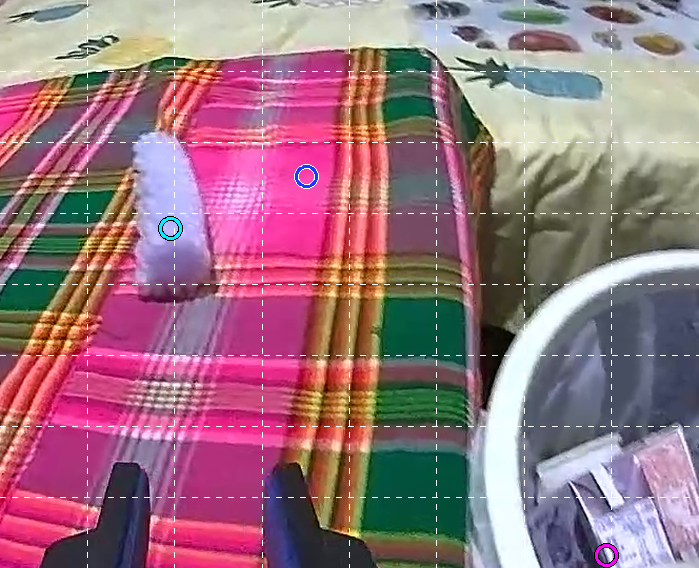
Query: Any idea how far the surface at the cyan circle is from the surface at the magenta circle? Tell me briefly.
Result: It comes to 22.6cm.
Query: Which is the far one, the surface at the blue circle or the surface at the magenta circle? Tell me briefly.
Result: The surface at the blue circle, it's more distant.
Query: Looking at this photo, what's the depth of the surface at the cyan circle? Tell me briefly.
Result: Its depth is about 27.7cm.
